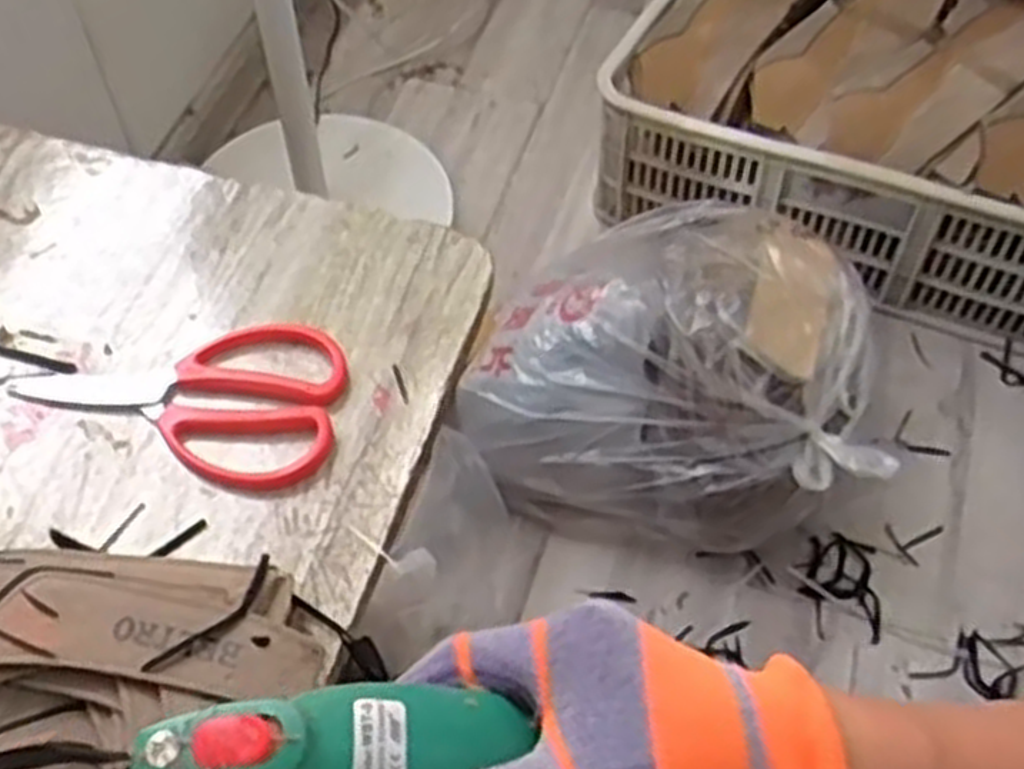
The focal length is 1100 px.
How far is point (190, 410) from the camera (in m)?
0.598
